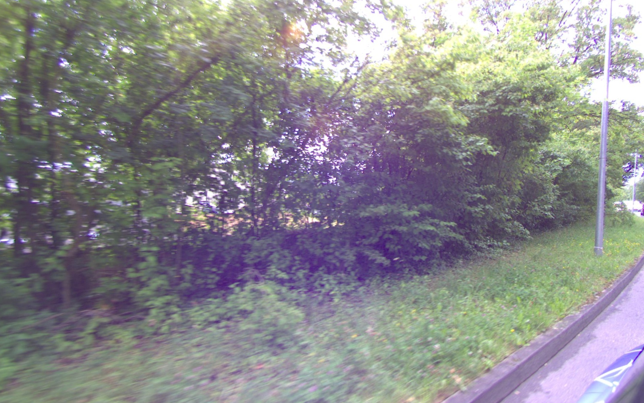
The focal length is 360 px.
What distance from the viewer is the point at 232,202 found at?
5.35 m

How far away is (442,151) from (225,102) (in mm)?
3379

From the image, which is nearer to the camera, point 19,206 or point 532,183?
point 19,206

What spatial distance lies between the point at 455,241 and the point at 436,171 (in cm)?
198

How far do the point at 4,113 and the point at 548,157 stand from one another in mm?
14153

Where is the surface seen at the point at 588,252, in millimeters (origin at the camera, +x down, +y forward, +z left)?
(1114, 8298, -6092)

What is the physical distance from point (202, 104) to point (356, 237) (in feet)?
10.9

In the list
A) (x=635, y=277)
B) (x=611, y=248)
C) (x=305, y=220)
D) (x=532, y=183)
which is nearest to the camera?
(x=305, y=220)

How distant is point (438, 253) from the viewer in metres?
7.43

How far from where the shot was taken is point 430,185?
6.64 m

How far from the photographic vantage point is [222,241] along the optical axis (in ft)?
15.6

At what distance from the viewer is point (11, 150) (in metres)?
3.24

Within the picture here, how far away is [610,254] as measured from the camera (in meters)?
8.01

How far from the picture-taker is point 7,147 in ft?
10.6

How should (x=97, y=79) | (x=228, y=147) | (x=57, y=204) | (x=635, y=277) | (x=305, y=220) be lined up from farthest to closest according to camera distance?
(x=635, y=277)
(x=305, y=220)
(x=228, y=147)
(x=57, y=204)
(x=97, y=79)

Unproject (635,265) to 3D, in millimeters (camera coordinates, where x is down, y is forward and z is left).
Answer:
(1286, 7564, -6529)

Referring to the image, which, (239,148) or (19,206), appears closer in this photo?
(19,206)

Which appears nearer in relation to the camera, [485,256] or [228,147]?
[228,147]

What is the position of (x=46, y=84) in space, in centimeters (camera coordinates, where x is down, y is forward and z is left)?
(-124, 391, 302)

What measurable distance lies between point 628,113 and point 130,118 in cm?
2075

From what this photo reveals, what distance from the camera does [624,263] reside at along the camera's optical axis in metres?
7.51

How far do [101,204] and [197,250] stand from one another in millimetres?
1314

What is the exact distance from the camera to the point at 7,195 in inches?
162
